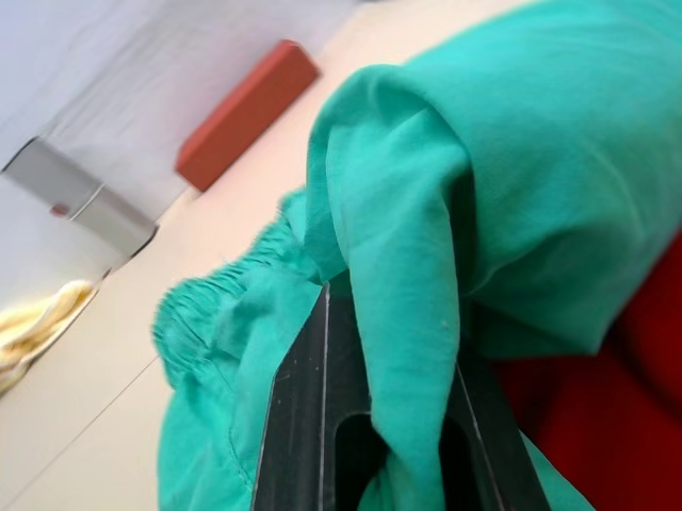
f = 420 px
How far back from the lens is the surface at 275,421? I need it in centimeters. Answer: 5.9 centimetres
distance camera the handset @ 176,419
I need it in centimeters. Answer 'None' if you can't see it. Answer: None
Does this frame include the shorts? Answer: Yes
